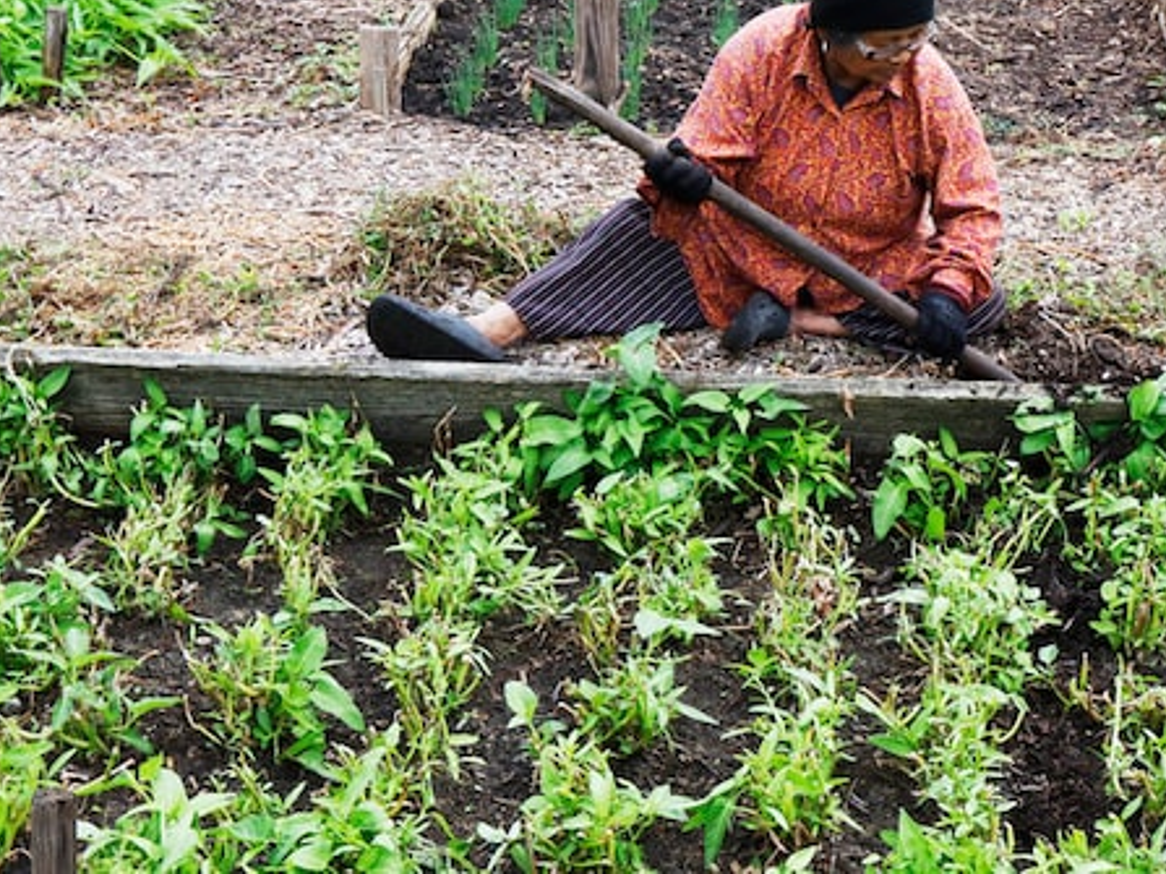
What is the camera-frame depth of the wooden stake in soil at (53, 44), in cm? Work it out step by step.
Edges: (59, 5), (51, 93)
Physical size parallel to the image plane ≈ 27.5 cm
Size in the image = √((59 − 51)² + (93 − 5)²) = 88 px
Focal length ≈ 1790 px
Depth = focal length × physical size ÷ size in the image = 1790 × 27.5 ÷ 88 = 559.4 cm
